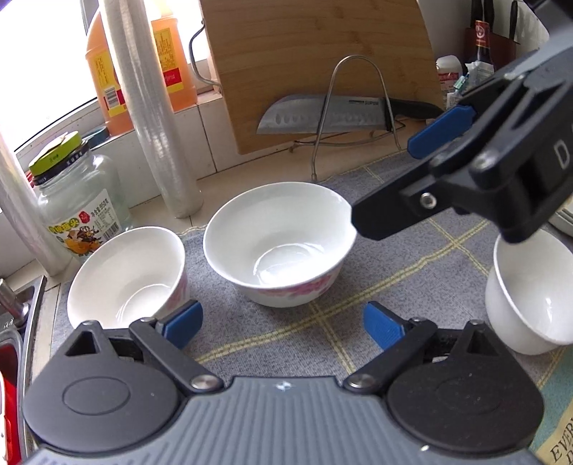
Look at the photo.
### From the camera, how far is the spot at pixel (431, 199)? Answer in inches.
3.1 in

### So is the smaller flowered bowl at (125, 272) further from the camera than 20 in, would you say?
Nope

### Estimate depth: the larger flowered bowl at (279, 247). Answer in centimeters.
23.7 cm

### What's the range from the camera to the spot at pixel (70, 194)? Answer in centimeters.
20.6 cm

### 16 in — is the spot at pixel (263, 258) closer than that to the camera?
Yep

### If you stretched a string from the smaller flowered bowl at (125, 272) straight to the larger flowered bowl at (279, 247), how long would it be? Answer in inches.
5.7 in

